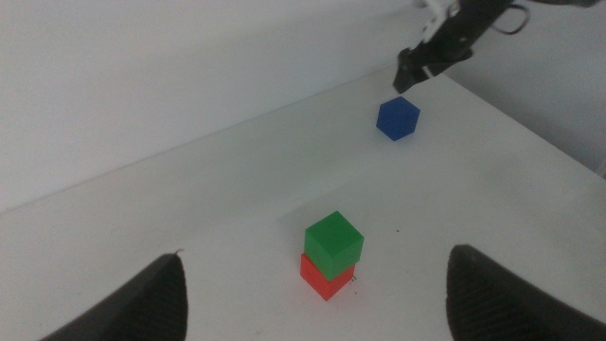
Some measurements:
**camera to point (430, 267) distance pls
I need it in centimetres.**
Around 57.7 centimetres.

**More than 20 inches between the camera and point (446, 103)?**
yes

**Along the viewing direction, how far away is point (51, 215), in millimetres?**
Roughly 645 millimetres.

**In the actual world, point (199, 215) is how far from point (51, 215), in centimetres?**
My estimate is 22.1 centimetres.

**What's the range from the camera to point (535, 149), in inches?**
I'd say 28.5 inches.

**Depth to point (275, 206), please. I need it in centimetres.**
That's 65.3 centimetres.

